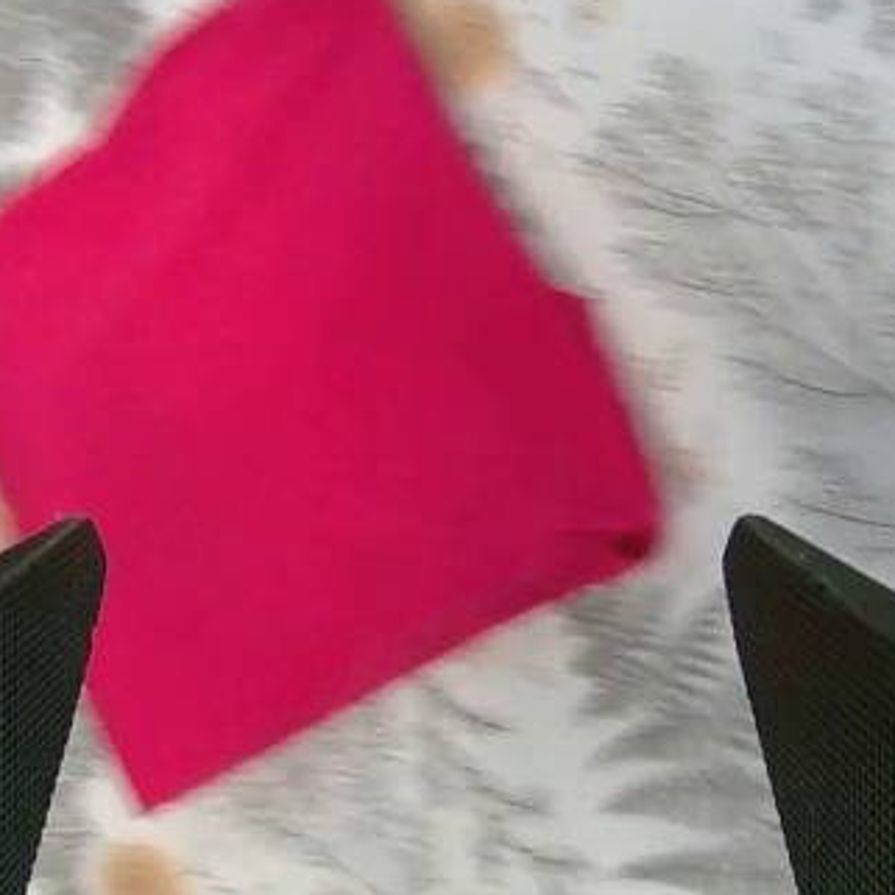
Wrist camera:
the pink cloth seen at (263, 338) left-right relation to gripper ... left
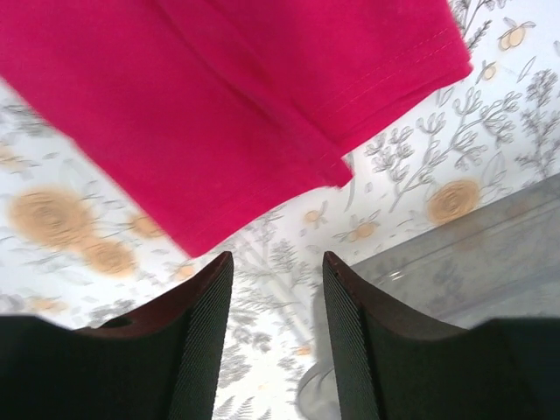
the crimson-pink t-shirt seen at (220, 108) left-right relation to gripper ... left
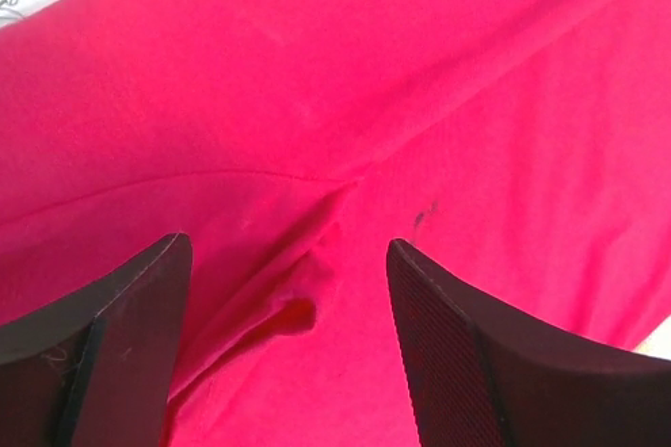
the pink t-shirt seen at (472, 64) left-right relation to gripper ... right
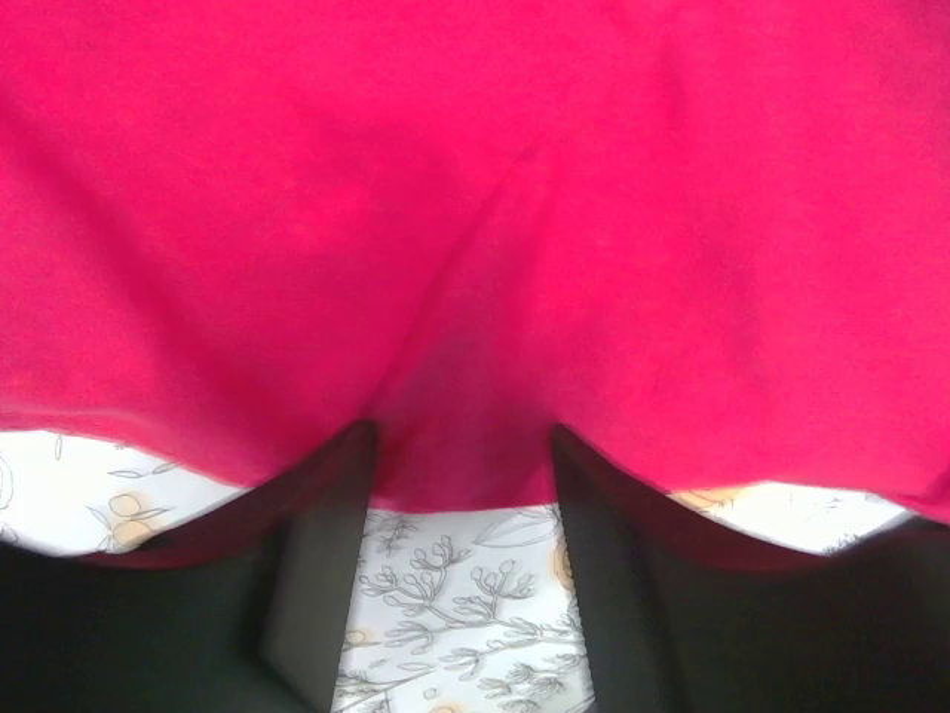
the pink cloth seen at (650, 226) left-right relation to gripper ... right
